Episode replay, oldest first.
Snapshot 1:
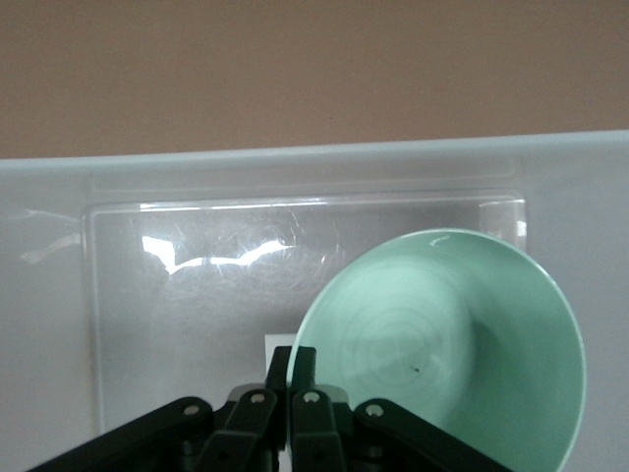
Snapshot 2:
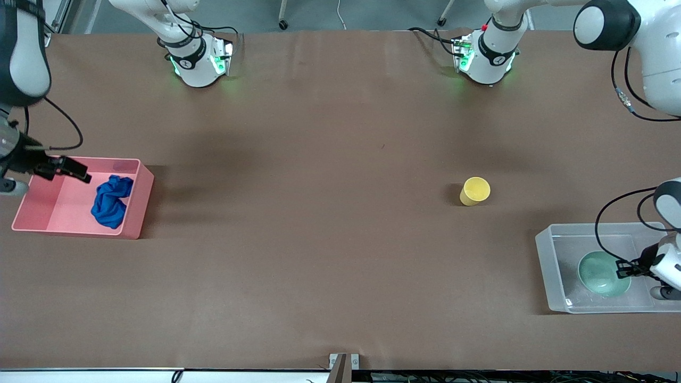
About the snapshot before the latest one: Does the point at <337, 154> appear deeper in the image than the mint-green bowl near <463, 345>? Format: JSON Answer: {"estimate": false}
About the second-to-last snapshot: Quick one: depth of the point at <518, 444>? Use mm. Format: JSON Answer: {"estimate_mm": 165}
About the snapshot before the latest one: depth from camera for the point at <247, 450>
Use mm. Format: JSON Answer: {"estimate_mm": 87}
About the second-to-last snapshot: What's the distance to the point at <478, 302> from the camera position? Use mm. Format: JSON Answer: {"estimate_mm": 193}
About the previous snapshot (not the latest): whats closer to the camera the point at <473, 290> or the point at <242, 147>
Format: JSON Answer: {"estimate": "point at <473, 290>"}
